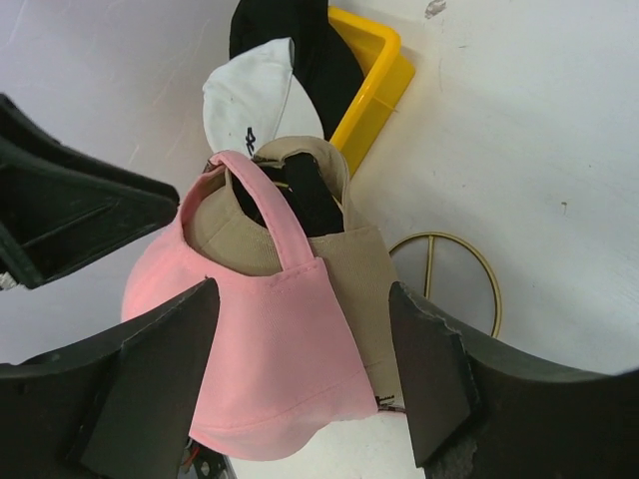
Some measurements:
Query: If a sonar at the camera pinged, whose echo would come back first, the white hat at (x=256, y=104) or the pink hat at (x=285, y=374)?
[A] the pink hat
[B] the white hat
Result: A
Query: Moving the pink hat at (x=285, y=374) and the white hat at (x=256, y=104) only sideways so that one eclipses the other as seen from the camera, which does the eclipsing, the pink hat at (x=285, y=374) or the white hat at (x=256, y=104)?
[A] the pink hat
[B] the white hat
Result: A
